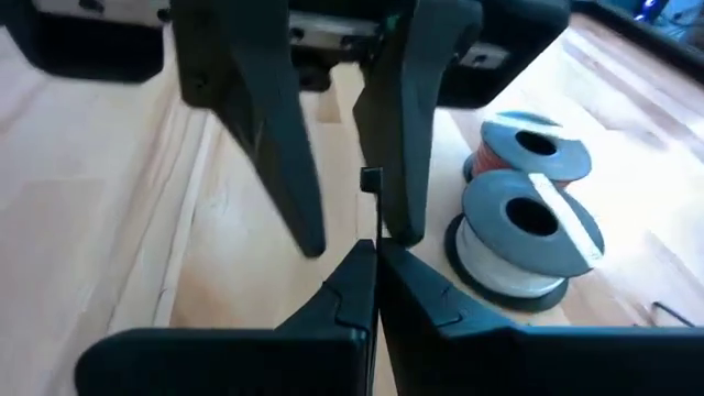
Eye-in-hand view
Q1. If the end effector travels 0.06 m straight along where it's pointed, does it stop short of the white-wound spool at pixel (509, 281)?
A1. No.

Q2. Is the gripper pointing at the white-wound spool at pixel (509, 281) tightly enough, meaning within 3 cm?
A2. No.

